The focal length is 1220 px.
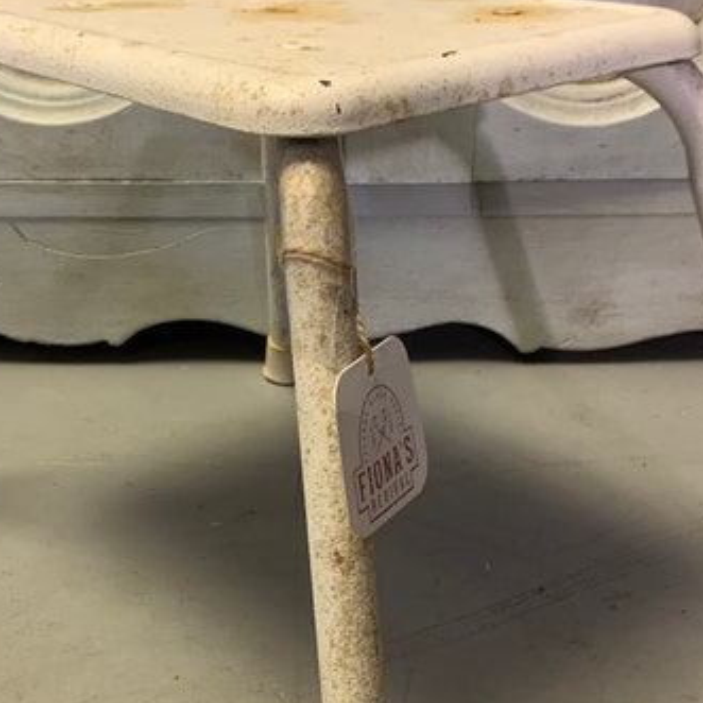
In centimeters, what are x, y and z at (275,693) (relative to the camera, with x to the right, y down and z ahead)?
(-4, 18, 64)

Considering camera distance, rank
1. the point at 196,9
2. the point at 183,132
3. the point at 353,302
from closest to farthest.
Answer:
1. the point at 353,302
2. the point at 196,9
3. the point at 183,132

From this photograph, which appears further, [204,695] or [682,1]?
[682,1]

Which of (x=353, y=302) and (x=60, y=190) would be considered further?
(x=60, y=190)

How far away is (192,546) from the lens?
2.55 feet

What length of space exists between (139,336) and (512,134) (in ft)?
1.26

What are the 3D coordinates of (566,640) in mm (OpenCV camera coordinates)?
(121, 164, 690)

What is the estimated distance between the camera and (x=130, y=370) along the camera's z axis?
1052 mm

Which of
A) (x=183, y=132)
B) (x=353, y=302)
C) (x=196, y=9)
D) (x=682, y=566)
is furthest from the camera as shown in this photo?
(x=183, y=132)

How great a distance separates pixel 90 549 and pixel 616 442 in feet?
1.33

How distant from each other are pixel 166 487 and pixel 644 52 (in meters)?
0.45

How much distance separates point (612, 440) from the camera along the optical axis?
934 millimetres

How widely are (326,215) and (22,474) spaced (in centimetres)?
50

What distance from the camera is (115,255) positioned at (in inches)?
40.2

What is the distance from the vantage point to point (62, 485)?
2.79 feet

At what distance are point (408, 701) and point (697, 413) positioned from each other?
1.46 ft

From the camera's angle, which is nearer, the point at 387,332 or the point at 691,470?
the point at 691,470

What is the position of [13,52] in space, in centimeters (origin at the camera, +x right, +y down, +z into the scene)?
(-16, -14, 57)

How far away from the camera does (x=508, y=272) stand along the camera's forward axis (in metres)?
1.04

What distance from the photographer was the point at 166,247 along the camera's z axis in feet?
3.35

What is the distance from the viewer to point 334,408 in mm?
445

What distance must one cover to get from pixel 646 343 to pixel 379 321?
0.82 feet

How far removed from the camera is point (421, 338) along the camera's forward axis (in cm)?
114
